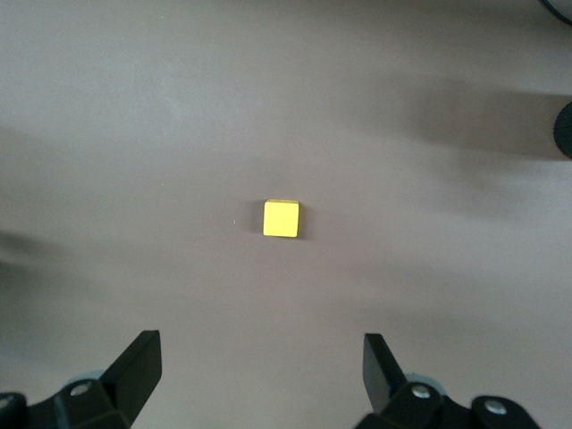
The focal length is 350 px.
Q1. Could you estimate how far the spot at pixel column 120, row 174 is from the camera? Roughly is fine.
A1. 557 mm

Q2. Could you estimate how far the yellow block at column 281, row 219 is from the camera? Roughly is fine.
A2. 503 mm

Q3. Could you estimate how far the spot at pixel column 91, row 336 is from the camera? Roughly is fine.
A3. 597 mm

